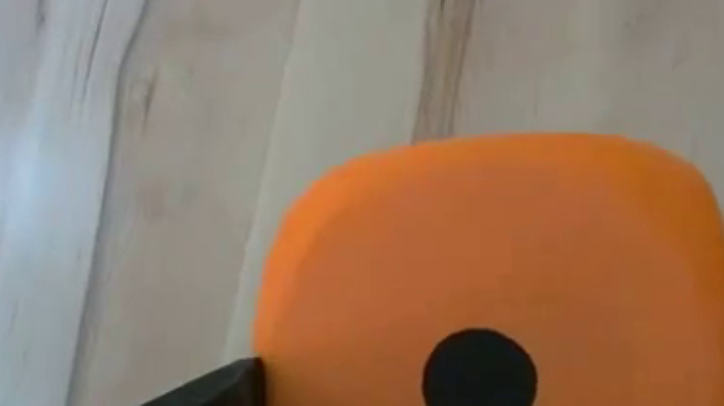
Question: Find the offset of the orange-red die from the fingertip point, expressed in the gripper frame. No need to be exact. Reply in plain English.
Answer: 2mm left, 7mm up and 6mm back, relative to the hand.

